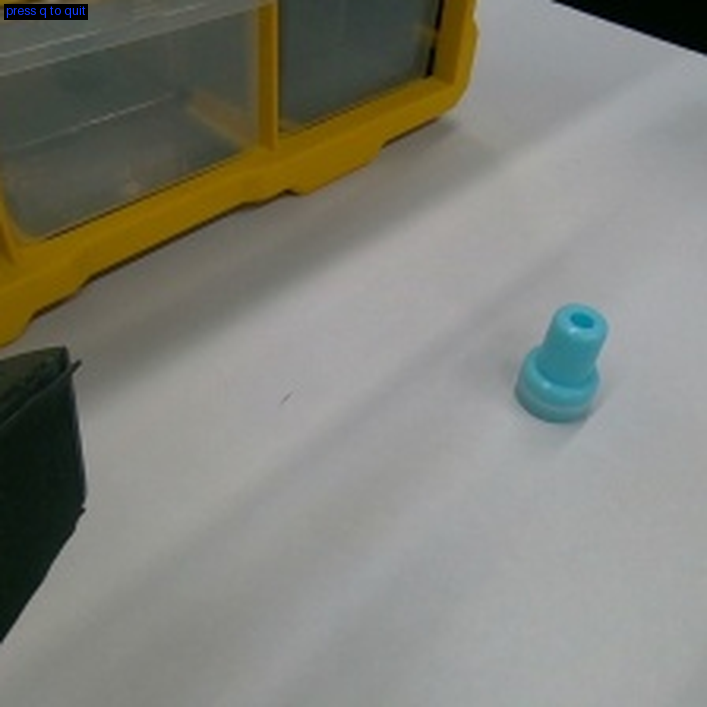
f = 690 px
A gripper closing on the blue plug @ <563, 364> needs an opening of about 2.3 centimetres.
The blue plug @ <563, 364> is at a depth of 22.2 centimetres.
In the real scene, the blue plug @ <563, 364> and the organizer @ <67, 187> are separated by 18.1 centimetres, point to point.
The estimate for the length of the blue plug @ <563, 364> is 4.0 centimetres.
